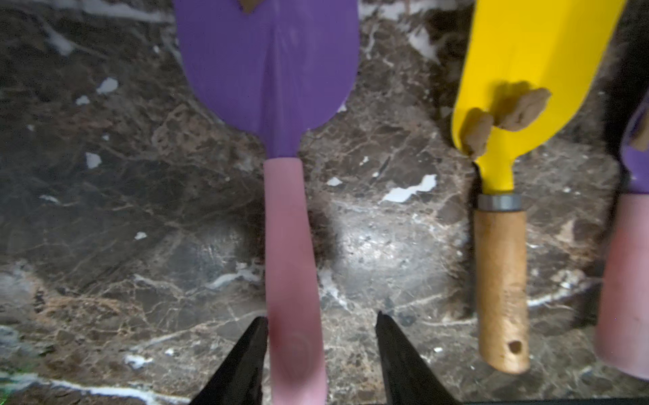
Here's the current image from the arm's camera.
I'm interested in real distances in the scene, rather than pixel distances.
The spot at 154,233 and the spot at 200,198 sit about 2.7 cm from each other.
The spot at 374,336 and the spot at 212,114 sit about 14.7 cm from each other.
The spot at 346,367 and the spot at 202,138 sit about 14.9 cm from each other.
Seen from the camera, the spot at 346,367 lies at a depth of 14.2 cm.
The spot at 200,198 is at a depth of 10.9 cm.
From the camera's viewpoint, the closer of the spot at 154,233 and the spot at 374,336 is the spot at 154,233.
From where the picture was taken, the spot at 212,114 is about 10.2 cm away.
